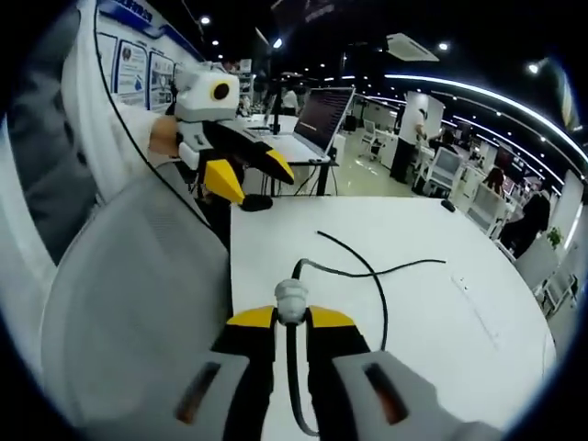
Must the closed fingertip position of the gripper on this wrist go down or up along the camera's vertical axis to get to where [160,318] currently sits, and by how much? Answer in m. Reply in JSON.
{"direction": "down", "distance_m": 0.057}

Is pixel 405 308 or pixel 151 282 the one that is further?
pixel 405 308

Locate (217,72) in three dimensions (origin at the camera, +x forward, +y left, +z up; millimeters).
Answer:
(166, 92, 179)

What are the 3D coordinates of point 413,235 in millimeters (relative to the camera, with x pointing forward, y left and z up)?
(557, -400, -49)

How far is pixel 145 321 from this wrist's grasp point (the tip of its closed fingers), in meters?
0.182

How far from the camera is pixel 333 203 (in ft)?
2.149

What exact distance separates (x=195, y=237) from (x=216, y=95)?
240 millimetres

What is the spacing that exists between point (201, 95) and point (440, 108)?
6938mm

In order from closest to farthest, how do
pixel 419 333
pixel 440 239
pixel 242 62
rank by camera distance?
pixel 419 333, pixel 440 239, pixel 242 62

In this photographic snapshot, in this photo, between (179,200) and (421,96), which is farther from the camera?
(421,96)

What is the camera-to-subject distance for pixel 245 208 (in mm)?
553

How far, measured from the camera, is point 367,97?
4.524 m

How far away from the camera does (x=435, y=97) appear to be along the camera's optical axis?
3.814 m

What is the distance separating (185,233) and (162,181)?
0.313ft

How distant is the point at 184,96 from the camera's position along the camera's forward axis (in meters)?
0.163

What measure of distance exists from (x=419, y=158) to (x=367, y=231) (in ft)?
10.689

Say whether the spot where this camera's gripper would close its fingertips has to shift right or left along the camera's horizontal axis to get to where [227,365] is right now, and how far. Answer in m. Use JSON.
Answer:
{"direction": "left", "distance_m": 0.027}

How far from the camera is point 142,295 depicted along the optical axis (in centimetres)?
16.0

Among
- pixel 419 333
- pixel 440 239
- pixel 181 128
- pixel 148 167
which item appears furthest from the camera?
pixel 440 239

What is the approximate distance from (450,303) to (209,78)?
635 millimetres

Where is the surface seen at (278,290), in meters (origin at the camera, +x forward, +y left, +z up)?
(0.124, 0.010, -0.047)

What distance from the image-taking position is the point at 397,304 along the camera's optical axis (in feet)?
1.113

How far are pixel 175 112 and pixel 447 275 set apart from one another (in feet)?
2.305

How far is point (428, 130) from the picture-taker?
14.427 feet

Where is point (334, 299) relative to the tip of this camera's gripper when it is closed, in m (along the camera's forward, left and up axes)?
(0.220, -0.074, -0.090)

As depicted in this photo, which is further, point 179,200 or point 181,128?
point 179,200

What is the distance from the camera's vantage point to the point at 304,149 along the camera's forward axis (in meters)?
0.637
